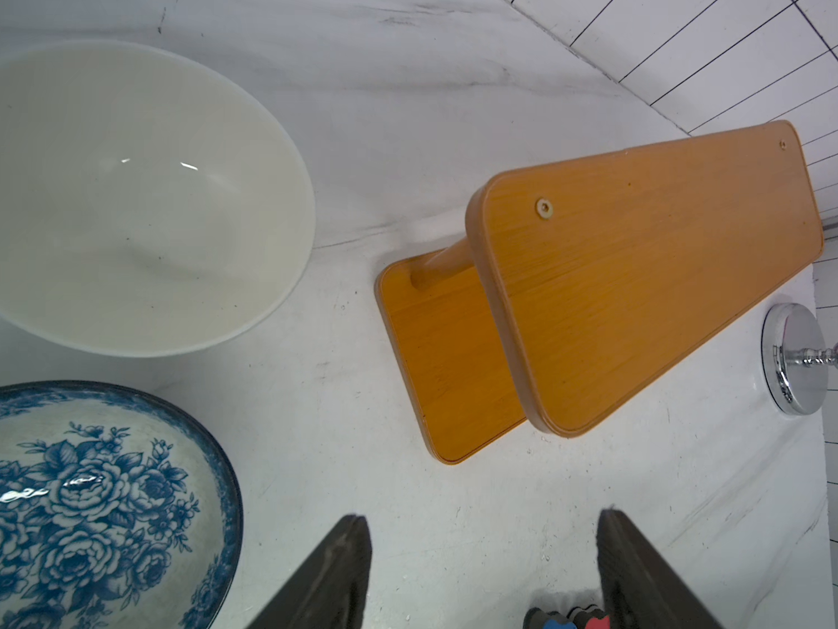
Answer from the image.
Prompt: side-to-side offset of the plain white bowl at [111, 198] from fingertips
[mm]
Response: 180 to the left

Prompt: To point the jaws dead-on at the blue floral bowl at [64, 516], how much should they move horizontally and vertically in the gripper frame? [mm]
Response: 178 to the left and 58 down

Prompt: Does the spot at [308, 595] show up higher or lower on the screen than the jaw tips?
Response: lower

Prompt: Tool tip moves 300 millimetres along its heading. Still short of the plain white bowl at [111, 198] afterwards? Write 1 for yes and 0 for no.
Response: 0

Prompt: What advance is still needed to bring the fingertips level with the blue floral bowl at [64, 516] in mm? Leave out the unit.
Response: 46

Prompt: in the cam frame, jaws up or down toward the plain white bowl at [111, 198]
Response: up

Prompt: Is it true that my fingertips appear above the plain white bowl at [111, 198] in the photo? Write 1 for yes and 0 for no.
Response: 0

